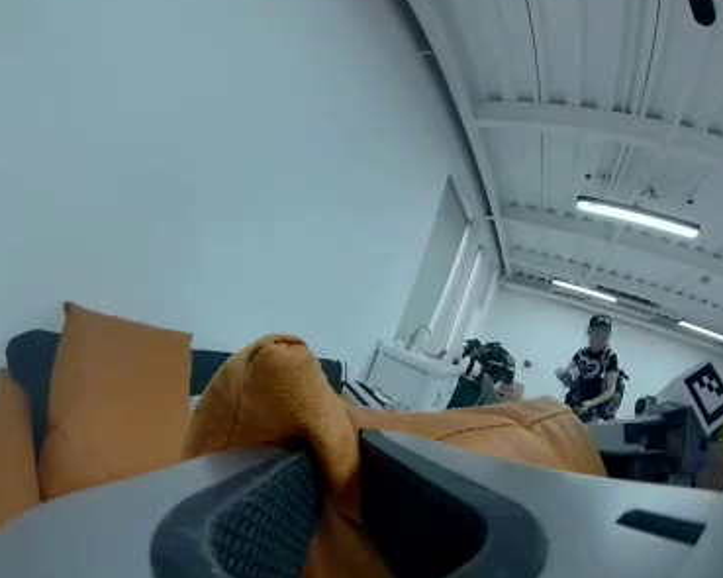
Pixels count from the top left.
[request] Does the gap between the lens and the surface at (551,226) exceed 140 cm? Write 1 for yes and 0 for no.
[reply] 1
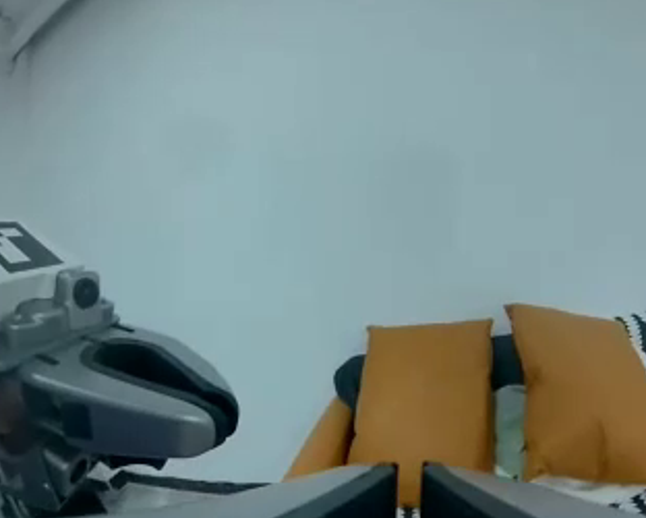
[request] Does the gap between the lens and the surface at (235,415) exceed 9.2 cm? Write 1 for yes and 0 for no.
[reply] 1
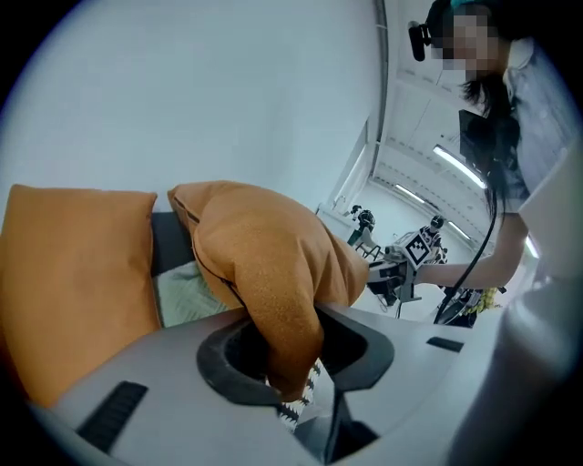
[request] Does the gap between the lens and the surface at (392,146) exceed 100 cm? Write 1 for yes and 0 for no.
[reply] 1
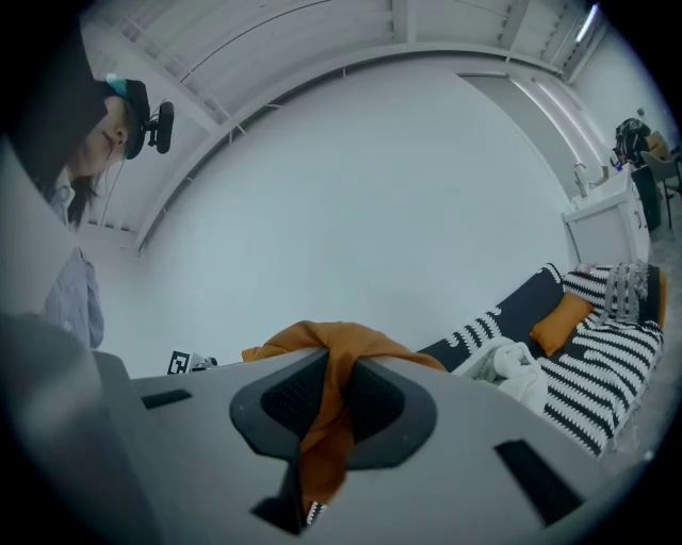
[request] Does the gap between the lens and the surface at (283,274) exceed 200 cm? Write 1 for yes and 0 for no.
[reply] 0
